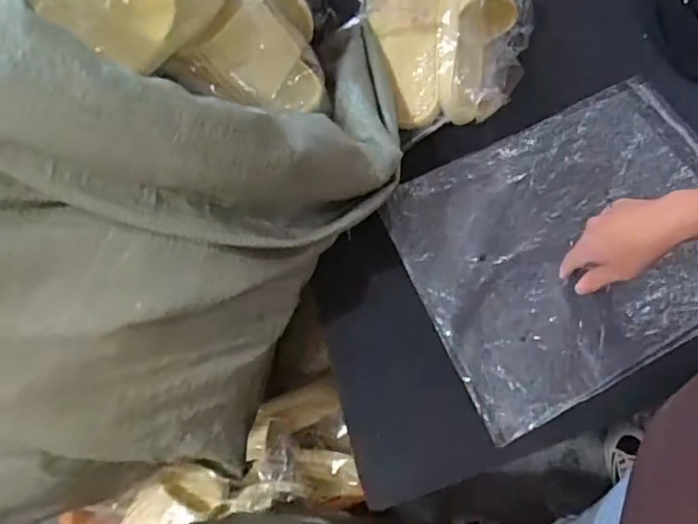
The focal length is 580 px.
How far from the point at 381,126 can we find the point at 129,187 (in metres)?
0.27

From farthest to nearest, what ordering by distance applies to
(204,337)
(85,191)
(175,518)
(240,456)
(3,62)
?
(175,518) > (240,456) > (204,337) > (85,191) > (3,62)

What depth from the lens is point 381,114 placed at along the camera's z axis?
625 millimetres

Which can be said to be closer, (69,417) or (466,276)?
(69,417)

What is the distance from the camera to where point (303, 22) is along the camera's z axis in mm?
658

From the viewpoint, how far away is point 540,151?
2.201ft

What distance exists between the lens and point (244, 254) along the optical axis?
0.49 metres

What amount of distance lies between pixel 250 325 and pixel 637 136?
0.50 m

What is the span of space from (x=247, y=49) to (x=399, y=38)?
0.21 metres

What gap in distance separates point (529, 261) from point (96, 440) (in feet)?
1.43

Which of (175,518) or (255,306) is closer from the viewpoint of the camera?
(255,306)

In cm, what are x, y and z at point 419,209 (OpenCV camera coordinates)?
(8.1, -6.0, 65.5)

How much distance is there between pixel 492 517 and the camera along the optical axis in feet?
3.88

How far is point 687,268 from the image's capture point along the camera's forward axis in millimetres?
592

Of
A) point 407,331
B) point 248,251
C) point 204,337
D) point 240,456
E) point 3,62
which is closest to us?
point 3,62

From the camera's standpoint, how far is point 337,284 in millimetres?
636

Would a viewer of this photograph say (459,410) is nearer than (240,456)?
Yes

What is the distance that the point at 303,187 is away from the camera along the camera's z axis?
0.51m

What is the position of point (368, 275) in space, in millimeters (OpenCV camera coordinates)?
(23, 13, 635)

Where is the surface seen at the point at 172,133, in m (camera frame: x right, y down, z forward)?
(-0.114, -0.086, 0.402)

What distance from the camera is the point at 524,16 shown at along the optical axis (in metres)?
0.71

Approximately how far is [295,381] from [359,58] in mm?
510

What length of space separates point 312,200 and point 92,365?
21.2 centimetres
